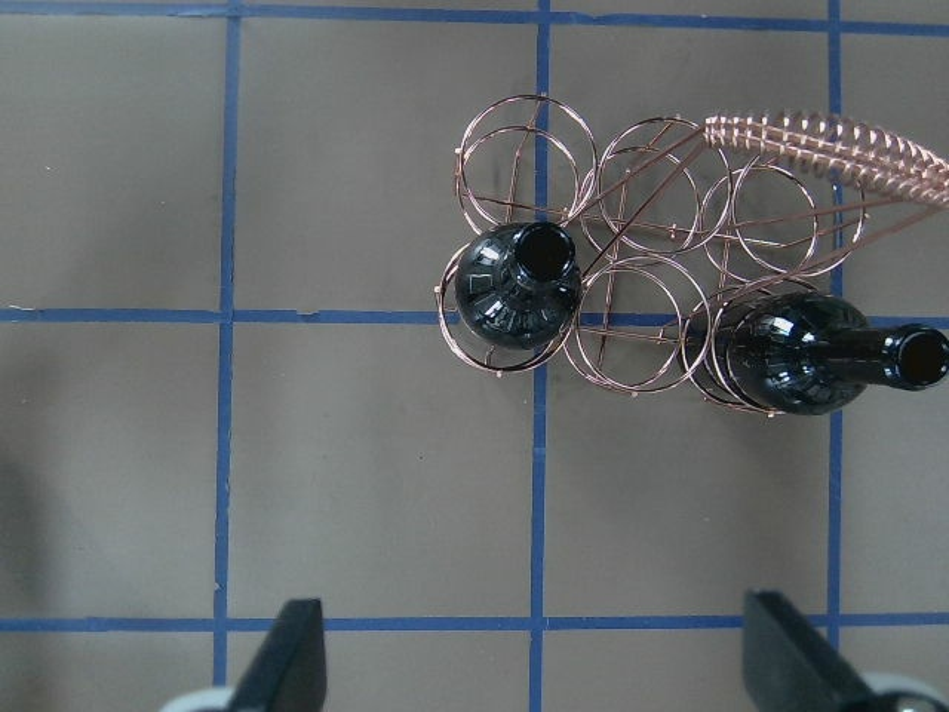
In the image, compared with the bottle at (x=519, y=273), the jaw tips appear lower.
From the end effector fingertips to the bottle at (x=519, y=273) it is 15.6 cm.
